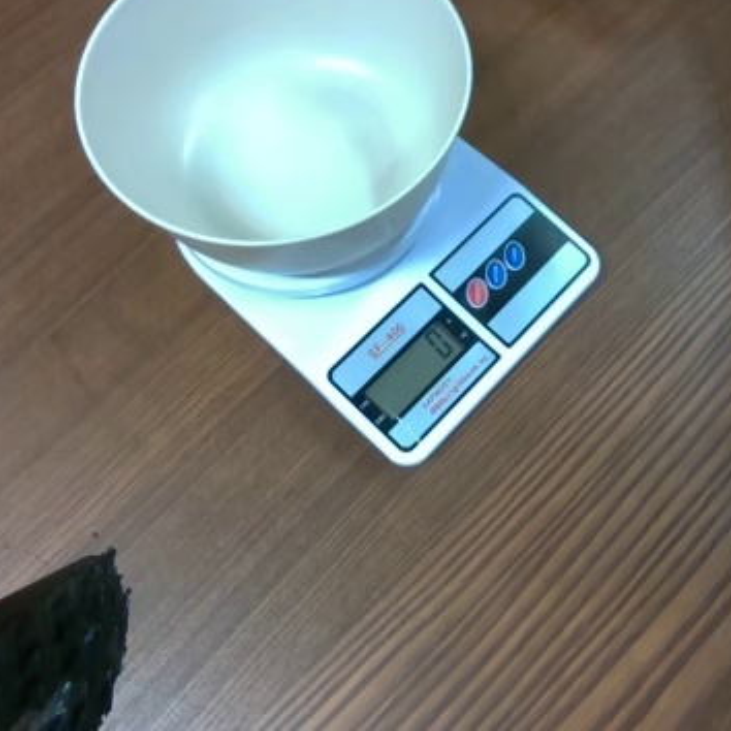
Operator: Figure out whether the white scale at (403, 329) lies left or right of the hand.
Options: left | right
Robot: left
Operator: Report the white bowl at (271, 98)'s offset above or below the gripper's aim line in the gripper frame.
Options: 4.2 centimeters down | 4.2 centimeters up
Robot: 4.2 centimeters up
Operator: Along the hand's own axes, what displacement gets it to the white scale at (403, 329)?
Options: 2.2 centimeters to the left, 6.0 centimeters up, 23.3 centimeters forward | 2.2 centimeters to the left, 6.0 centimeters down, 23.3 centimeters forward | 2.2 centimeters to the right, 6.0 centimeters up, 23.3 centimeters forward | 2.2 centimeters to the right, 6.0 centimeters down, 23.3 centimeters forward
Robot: 2.2 centimeters to the left, 6.0 centimeters down, 23.3 centimeters forward
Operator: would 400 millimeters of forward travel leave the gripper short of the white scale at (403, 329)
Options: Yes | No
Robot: No
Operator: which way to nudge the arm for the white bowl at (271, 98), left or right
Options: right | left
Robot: left
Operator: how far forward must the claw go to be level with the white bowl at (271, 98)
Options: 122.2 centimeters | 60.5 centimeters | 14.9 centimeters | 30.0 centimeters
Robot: 30.0 centimeters
